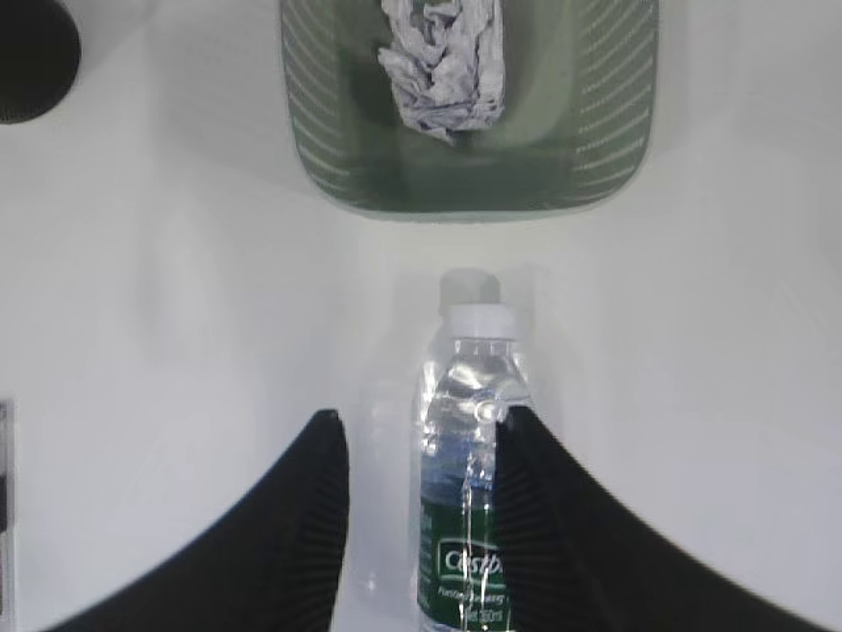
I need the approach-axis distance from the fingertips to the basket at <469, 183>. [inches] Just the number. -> 9.1
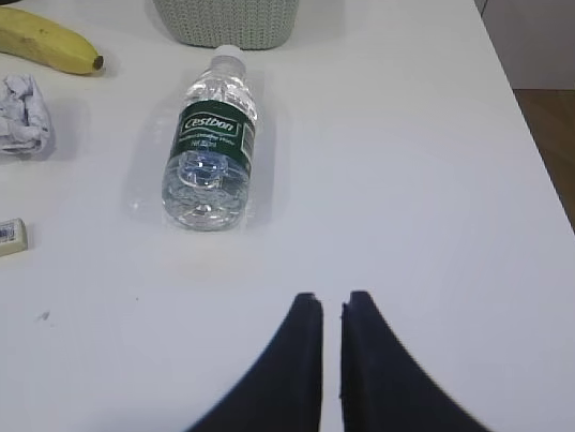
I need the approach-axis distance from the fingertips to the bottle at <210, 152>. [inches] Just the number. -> 9.9
